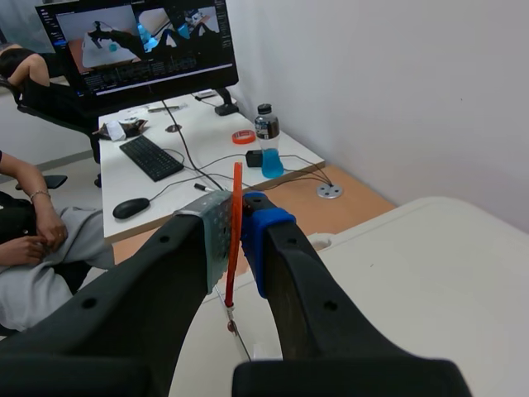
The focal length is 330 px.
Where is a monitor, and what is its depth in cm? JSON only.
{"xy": [127, 54], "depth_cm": 113.0}
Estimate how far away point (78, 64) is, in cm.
109.0
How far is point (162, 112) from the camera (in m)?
1.641
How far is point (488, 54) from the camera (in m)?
0.508
